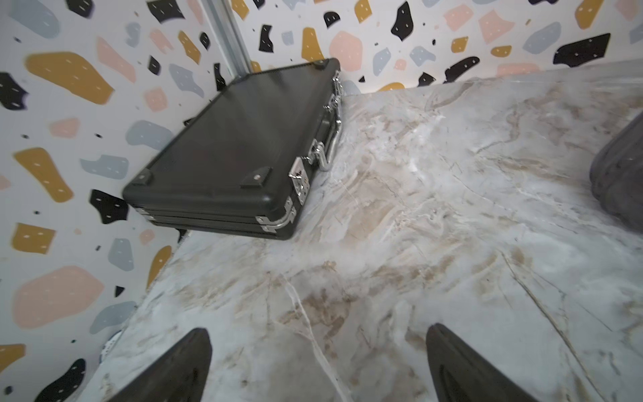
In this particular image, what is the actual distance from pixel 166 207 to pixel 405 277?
24.7cm

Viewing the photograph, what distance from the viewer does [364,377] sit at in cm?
15.3

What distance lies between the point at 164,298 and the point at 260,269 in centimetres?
10.5

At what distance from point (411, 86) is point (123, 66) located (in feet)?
1.417

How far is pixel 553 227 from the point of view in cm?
18.4

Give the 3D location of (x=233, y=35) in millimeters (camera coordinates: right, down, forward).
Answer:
(-143, -278, 385)

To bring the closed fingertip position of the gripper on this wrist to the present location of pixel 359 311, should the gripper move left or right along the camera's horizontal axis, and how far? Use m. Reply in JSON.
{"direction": "right", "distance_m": 0.033}

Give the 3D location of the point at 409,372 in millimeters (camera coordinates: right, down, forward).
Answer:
(61, 101, 149)

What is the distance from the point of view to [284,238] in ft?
0.765

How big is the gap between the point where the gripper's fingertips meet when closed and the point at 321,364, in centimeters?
8.8

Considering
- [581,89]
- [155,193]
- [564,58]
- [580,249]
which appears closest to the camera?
[580,249]

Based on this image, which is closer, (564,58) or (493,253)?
(493,253)

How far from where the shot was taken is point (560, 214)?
0.619 feet

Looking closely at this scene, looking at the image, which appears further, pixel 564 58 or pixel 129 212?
pixel 564 58

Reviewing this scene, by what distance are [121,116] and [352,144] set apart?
11.80 inches

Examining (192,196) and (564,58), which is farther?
(564,58)

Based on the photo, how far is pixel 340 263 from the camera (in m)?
0.210

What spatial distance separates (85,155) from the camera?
0.252 meters

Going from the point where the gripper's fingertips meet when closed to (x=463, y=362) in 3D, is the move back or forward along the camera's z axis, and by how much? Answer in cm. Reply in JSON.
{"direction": "back", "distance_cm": 2.4}

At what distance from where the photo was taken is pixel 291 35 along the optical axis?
372 millimetres

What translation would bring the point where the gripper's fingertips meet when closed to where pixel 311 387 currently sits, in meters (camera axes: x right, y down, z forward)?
(-0.004, 0.066, 0.061)

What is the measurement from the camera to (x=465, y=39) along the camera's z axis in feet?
1.115

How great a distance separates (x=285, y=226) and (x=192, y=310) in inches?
4.59

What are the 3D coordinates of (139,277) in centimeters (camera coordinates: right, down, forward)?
(-23.5, 8.4, 29.8)

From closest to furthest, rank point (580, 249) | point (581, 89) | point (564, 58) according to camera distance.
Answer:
point (580, 249) < point (581, 89) < point (564, 58)

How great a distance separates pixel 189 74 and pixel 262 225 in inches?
12.30

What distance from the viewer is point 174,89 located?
35.3 centimetres
